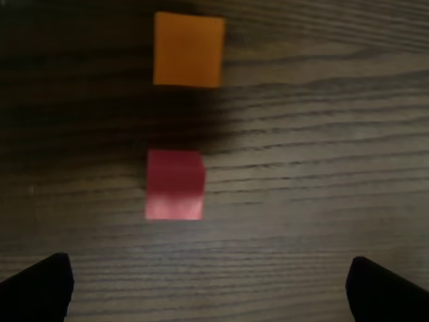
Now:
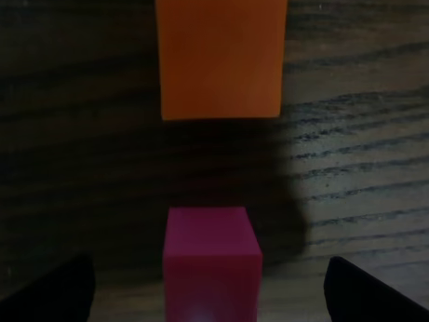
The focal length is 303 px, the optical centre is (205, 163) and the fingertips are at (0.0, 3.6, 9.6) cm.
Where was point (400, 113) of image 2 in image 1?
[295, 97]
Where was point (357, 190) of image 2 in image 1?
[270, 145]
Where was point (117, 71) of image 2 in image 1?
[122, 56]
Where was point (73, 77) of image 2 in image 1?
[93, 58]
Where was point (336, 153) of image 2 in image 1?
[256, 120]
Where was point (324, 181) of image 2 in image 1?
[249, 138]
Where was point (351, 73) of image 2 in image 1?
[265, 70]
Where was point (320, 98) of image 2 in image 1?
[246, 84]
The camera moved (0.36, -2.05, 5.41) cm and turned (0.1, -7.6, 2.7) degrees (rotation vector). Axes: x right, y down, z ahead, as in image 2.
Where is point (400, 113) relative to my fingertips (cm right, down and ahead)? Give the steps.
Match in image 1: (295, 97)
Lens distortion: small
Corrected for the turn = (295, 97) rotated by (-0.1, 7.6, -2.7) degrees = (337, 89)
Shift in x = 337 - 400 = -63 px
Pixels from centre = 337 - 205 = 132 px
Depth = (focal length * move right - pixels from centre * move ahead) / shift = (303 * 0.36 - 132 * 5.41) / (-63) = (109.08 - 714.12) / (-63) = -605.04 / (-63) = 9.6 cm
Right of the camera = (x - centre x) * depth / focal length = (400 - 205) * 9.6 / 303 = 6.2 cm
Down from the camera = (y - centre y) * depth / focal length = (113 - 163) * 9.6 / 303 = -1.6 cm
From the fingertips = (right, down, depth) - fingertips = (6.2, -1.6, 9.6) - (0.0, 3.6, 9.6) = (6.2, -5.2, 0.0) cm
If I closed now, would that point be between the fingertips? no
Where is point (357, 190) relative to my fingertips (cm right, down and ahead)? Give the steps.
Match in image 1: (270, 145)
Lens distortion: small
Corrected for the turn = (270, 145) rotated by (-0.1, 7.6, -2.7) degrees = (313, 141)
Shift in y = 141 - 190 = -49 px
Pixels from centre = 141 - 163 = -22 px
Depth = (focal length * move down - pixels from centre * move ahead) / shift = (303 * (-2.05) - (-22) * 5.41) / (-49) = (-621.15 - (-119.02)) / (-49) = -502.13 / (-49) = 10.2 cm
Right of the camera = (x - centre x) * depth / focal length = (357 - 205) * 10.2 / 303 = 5.1 cm
Down from the camera = (y - centre y) * depth / focal length = (190 - 163) * 10.2 / 303 = 0.9 cm
From the fingertips = (right, down, depth) - fingertips = (5.1, 0.9, 10.2) - (0.0, 3.6, 9.6) = (5.1, -2.7, 0.6) cm
If I closed now, would that point be between the fingertips? no
